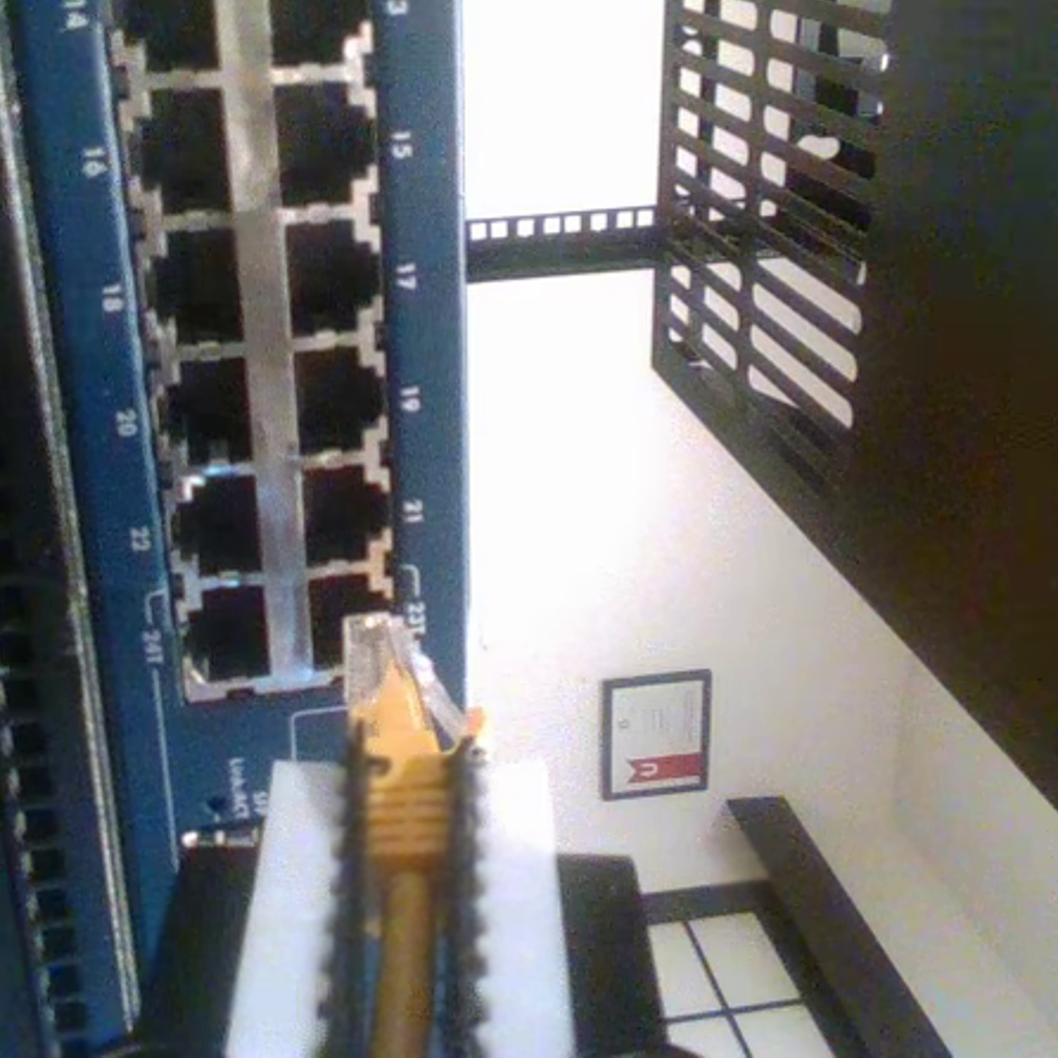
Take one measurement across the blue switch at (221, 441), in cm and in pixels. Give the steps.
Actual size ~ 4.3 cm
Edge pixels: (73, 446), (464, 434)
Apparent size = sqrt((464 - 73)**2 + (446 - 434)**2) = 391 px
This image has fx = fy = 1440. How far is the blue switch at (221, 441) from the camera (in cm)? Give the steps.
Depth = focal length * actual size / apparent size = 1440 * 4.3 / 391 = 15.8 cm
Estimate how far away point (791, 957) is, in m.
2.948
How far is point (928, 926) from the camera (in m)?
2.932
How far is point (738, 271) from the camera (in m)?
0.508
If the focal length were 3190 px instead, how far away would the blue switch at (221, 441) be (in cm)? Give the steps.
Depth = focal length * actual size / apparent size = 3190 * 4.3 / 391 = 35.1 cm
